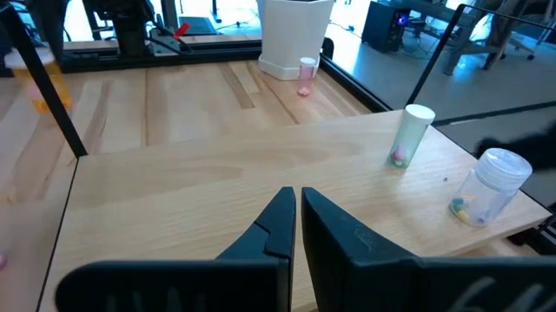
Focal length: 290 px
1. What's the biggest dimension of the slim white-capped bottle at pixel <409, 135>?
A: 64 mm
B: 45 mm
A
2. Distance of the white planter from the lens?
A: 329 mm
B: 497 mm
B
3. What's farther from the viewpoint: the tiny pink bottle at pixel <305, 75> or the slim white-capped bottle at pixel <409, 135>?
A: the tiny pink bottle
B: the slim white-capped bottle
A
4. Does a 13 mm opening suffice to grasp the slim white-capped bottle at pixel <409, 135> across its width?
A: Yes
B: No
B
